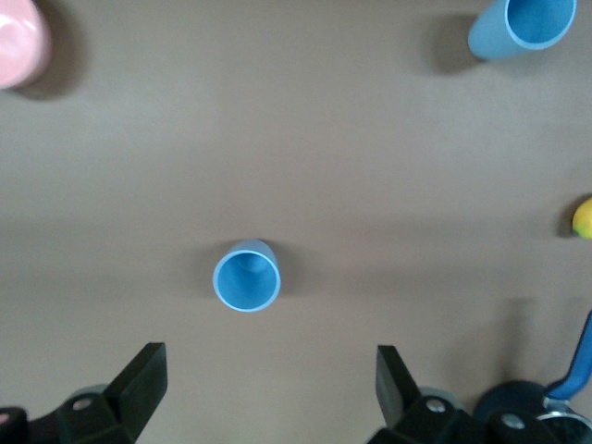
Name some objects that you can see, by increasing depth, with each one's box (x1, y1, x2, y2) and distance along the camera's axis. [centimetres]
- blue cup: [468, 0, 577, 60], 39.2 cm
- blue cup: [213, 240, 281, 312], 50.8 cm

